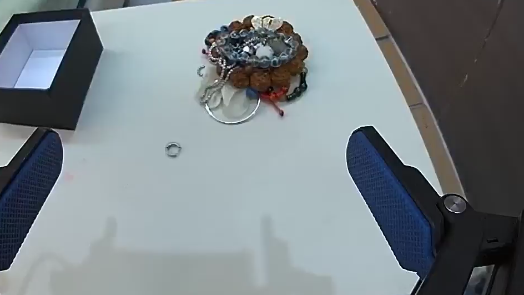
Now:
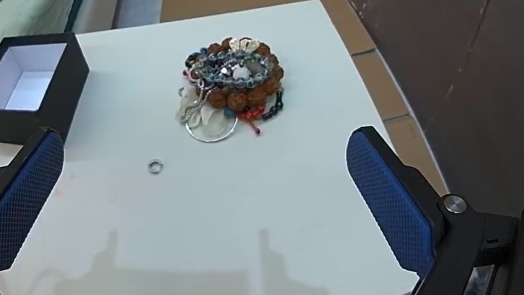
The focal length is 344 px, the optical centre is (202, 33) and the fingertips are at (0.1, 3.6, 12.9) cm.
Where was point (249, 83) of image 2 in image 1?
[273, 62]
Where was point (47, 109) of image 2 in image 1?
[58, 88]
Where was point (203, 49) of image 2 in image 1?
[224, 26]
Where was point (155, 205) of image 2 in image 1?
[170, 190]
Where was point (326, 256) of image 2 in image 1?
[338, 245]
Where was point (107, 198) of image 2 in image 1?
[120, 182]
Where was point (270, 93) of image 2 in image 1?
[294, 73]
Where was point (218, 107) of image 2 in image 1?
[241, 87]
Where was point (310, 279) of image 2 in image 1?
[314, 268]
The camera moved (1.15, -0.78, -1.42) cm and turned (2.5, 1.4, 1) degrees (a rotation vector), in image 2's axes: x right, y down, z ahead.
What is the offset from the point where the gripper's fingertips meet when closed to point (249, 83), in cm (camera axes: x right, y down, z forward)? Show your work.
Match in image 1: (273, 62)
Lens distortion: small
Without the rotation = (273, 62) rotated by (-2.5, -1.4, -1) degrees = (265, 76)
Disparity in x = 265 - 249 = 16 px
Pixels from centre = 265 - 202 = 63 px
Depth = (focal length · move right - pixels from centre · move ahead) / disparity = (344 · 1.15 - 63 · (-1.42)) / 16 = (395.6 - (-89.46)) / 16 = 485.06 / 16 = 30.3 cm
Right of the camera = (x - centre x) · depth / focal length = (249 - 202) · 30.3 / 344 = 4.1 cm
Down from the camera = (y - centre y) · depth / focal length = (83 - 33) · 30.3 / 344 = 4.4 cm
From the fingertips = (right, down, depth) - fingertips = (4.1, 4.4, 30.3) - (0.1, 3.6, 12.9) = (4.0, 0.8, 17.4) cm
Between the fingers? no
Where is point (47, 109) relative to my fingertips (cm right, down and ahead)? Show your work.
Match in image 1: (58, 88)
Lens distortion: too large to triangulate
Estimated depth ≈ 29.0 cm
Right of the camera ≈ -14.4 cm
Down from the camera ≈ 7.0 cm
From the fingertips = (right, down, depth) - fingertips = (-14.4, 7.0, 29.0) - (0.1, 3.6, 12.9) = (-14.5, 3.4, 16.1) cm
Between the fingers? no
